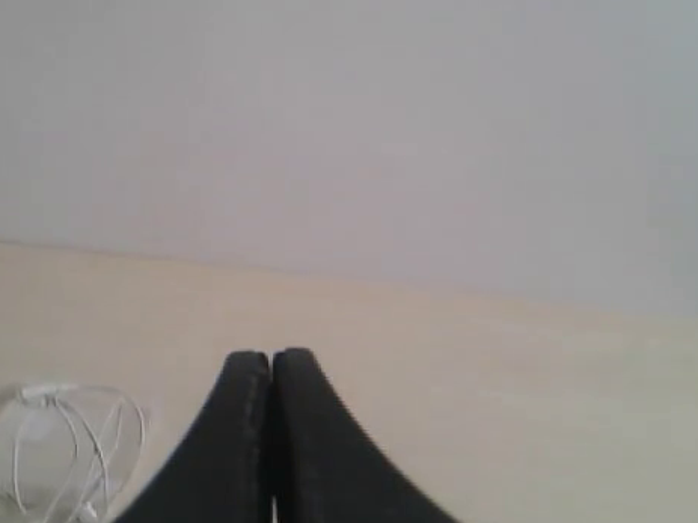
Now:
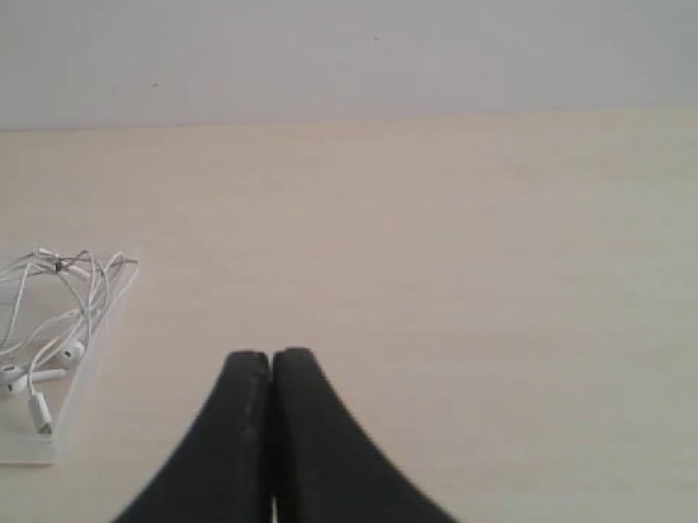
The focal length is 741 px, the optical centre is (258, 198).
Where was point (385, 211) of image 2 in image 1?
[381, 392]
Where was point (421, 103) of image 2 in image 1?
[427, 274]
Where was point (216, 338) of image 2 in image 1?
hidden
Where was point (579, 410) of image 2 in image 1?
out of view
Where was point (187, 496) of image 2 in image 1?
on the gripper
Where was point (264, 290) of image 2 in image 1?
hidden
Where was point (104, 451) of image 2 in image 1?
out of view
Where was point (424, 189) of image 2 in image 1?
[419, 371]
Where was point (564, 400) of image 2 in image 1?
out of view
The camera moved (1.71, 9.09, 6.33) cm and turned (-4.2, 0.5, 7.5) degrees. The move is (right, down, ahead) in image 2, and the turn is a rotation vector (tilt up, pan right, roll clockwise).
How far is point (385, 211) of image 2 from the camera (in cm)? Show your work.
Same point in image 1: (381, 392)
Lens distortion: small
With the camera's turn undone = (381, 392) rotated by (4.2, -0.5, -7.5) degrees = (393, 318)
Parallax in y = 318 - 211 = 107 px
Pixels from centre = 318 - 198 = 120 px
Depth = (focal length · move down - pixels from centre · move ahead) / parallax = (741 · 9.09 - 120 · 6.33) / 107 = (6735.69 - 759.6) / 107 = 5976.09 / 107 = 55.9 cm
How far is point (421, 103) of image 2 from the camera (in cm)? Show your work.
Same point in image 1: (427, 274)
Lens distortion: small
With the camera's turn undone = (427, 274) rotated by (4.2, -0.5, -7.5) degrees = (424, 197)
Parallax in y = 197 - 103 = 94 px
Pixels from centre = 197 - 198 = -1 px
Depth = (focal length · move down - pixels from centre · move ahead) / parallax = (741 · 9.09 - (-1) · 6.33) / 94 = (6735.69 - (-6.33)) / 94 = 6742.02 / 94 = 71.7 cm
